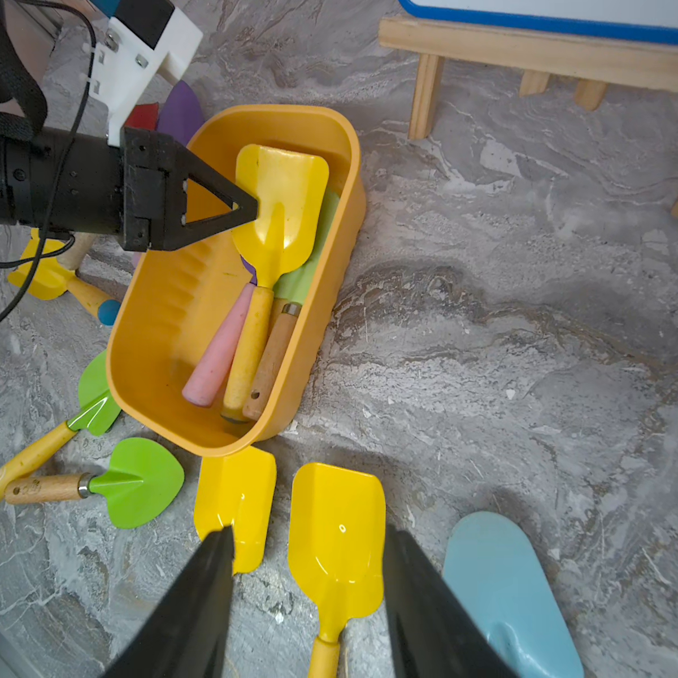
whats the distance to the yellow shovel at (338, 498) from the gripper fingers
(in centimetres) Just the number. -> 17.6
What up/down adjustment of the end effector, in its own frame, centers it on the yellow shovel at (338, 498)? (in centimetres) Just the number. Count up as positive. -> -12.3
